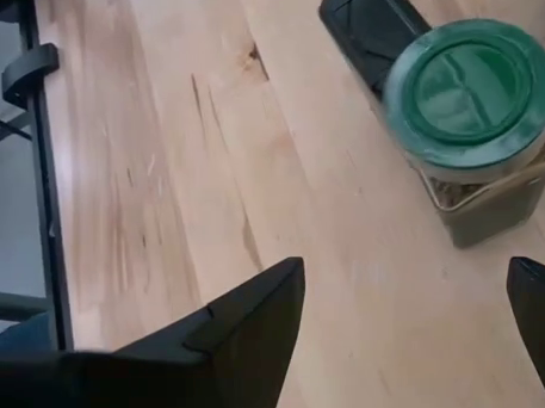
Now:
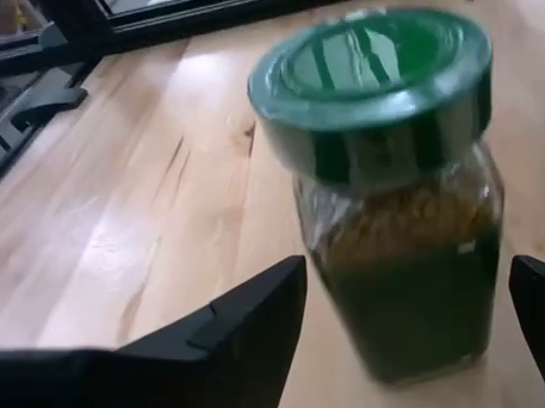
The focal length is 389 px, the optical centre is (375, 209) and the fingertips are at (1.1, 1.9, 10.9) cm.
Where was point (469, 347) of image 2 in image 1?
[523, 216]
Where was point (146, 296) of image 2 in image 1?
[253, 224]
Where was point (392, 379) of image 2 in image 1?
[467, 246]
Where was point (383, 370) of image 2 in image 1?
[462, 244]
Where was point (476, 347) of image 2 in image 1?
[527, 214]
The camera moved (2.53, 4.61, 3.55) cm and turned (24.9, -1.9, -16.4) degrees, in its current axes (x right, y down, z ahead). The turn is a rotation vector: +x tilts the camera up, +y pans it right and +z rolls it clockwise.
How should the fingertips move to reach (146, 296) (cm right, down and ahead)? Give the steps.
In image 1: (253, 224)
Lens distortion: small
Without the rotation = (253, 224) rotated by (-24.9, 1.9, 16.4) degrees = (231, 365)
Disparity in x = 231 - 146 = 85 px
Pixels from centre = 231 - 375 = -144 px
Depth = (focal length * move right - pixels from centre * move ahead) / disparity = (389 * 2.53 - (-144) * 3.55) / 85 = (984.17 - (-511.2)) / 85 = 1495.37 / 85 = 17.6 cm
Right of the camera ≈ -10.5 cm
Down from the camera ≈ 4.0 cm
From the fingertips = (right, down, depth) - fingertips = (-10.5, 4.0, 17.6) - (1.1, 1.9, 10.9) = (-11.6, 2.1, 6.7) cm
Between the fingers? no
